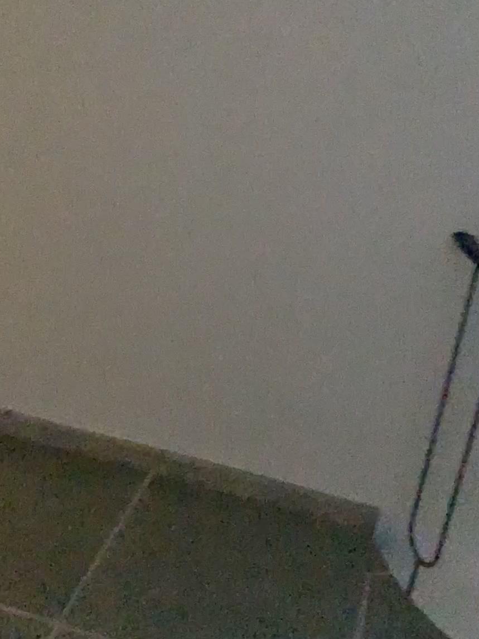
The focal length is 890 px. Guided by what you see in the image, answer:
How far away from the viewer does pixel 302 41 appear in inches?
84.7

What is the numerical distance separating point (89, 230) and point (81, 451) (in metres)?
0.69

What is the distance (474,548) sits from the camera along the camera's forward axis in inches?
100

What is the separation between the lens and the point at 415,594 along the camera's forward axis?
2632mm

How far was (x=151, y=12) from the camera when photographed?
86.9 inches

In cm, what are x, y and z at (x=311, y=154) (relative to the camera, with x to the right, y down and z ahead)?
(18, -42, 225)

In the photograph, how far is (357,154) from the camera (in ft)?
7.29

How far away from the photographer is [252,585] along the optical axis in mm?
2306

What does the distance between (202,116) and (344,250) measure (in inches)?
20.0

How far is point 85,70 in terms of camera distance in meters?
2.31

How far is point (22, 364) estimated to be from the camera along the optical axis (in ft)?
8.80

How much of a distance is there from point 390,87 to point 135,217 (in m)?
0.77

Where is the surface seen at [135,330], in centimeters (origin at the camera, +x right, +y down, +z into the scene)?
(-30, 3, 256)

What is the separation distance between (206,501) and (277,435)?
0.29 m

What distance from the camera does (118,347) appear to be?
2.59 meters

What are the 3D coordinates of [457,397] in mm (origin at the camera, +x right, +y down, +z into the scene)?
(581, 207, 2396)
